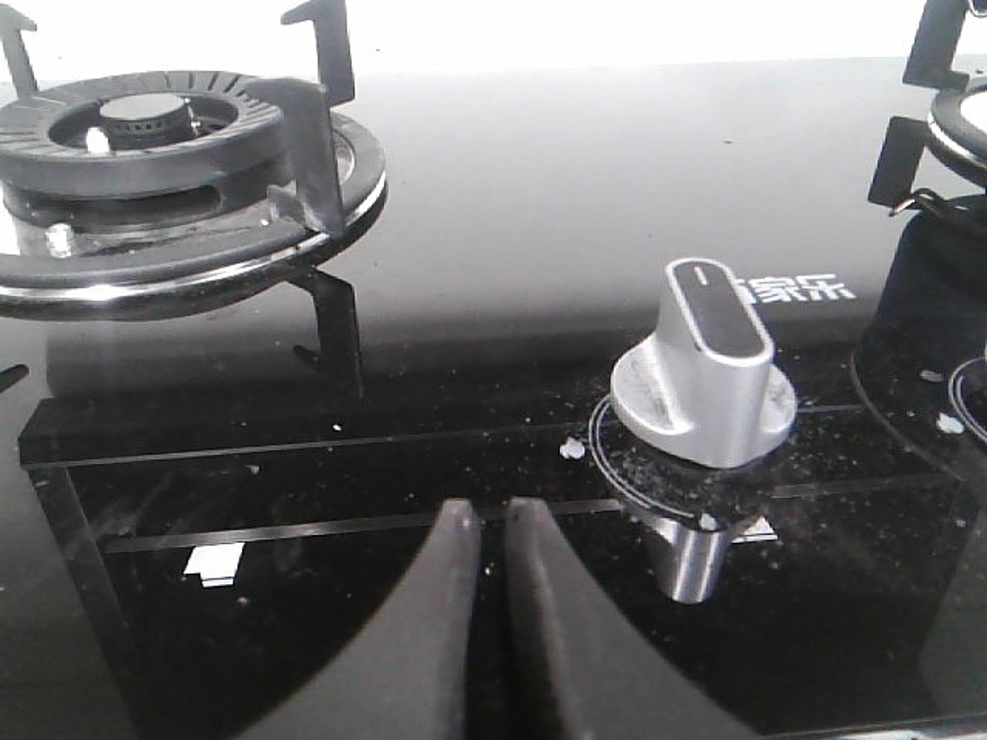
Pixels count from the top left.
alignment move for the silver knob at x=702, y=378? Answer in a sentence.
Move 47 millimetres right and 6 millimetres up.
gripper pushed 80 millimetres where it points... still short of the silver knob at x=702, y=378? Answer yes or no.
No
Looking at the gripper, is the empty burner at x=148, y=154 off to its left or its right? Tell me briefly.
left
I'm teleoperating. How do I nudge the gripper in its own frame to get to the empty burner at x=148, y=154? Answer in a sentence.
It's 127 millimetres left, 36 millimetres up and 198 millimetres forward.
